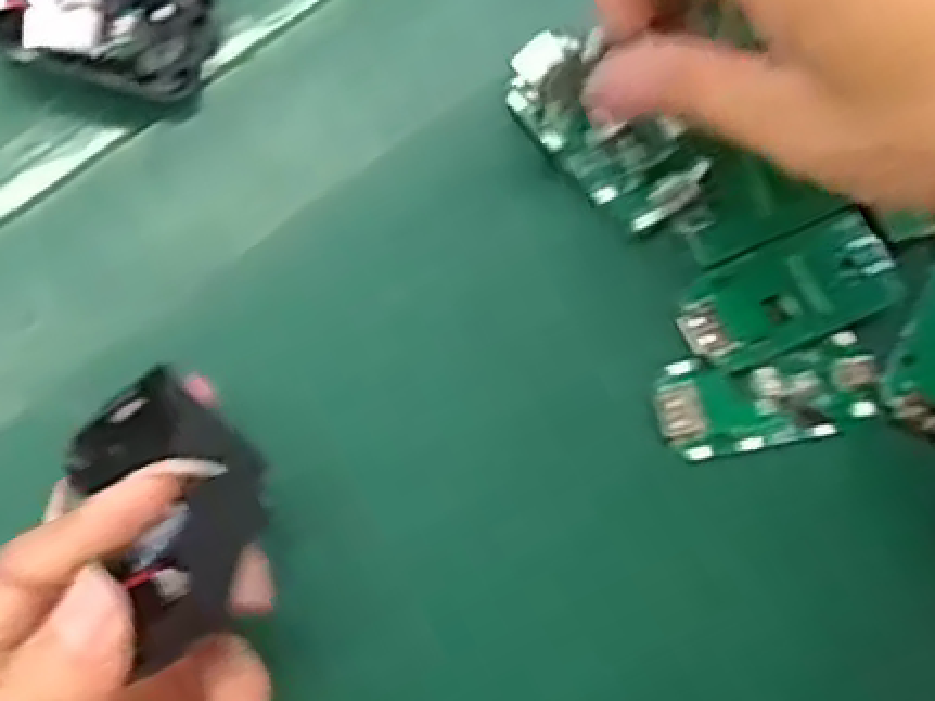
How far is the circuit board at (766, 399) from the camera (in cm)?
36.2
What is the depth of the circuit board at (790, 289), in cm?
36.3
